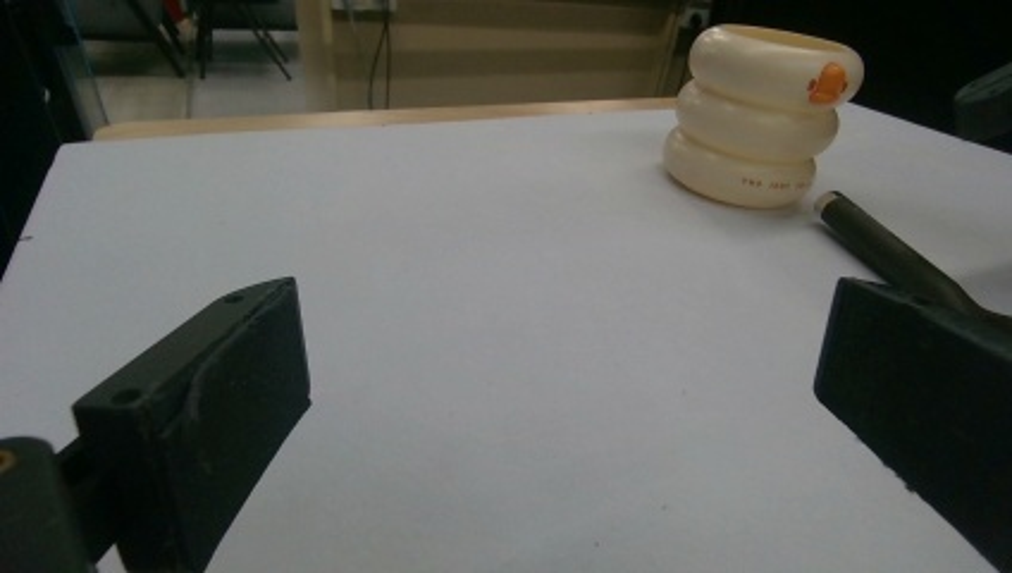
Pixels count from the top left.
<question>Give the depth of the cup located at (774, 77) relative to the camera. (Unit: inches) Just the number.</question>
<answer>11.6</answer>
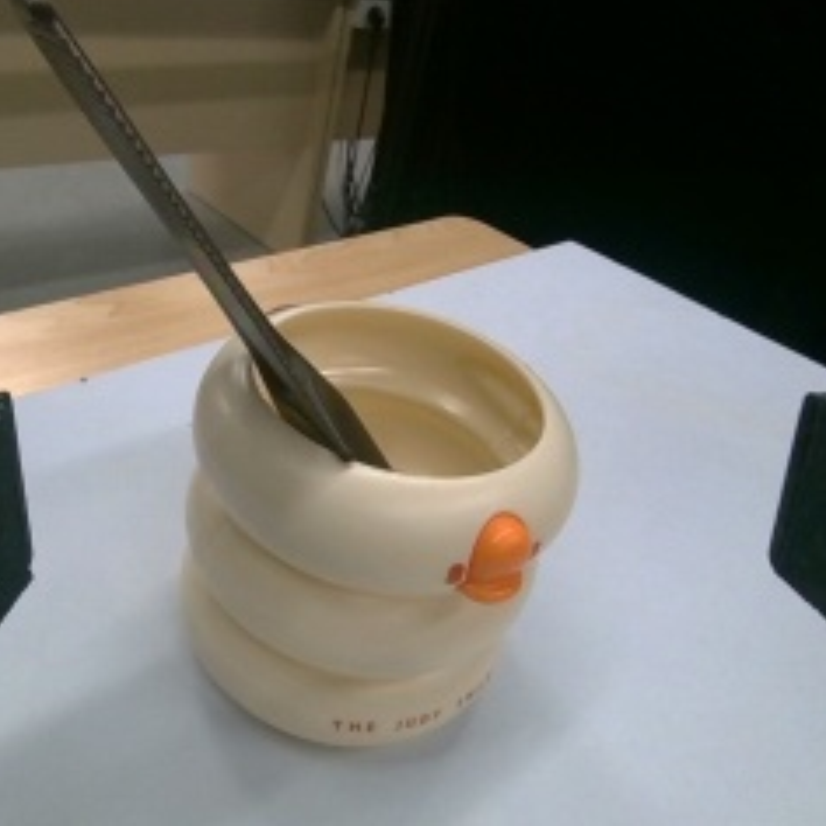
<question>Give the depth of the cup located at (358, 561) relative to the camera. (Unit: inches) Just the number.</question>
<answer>6.6</answer>
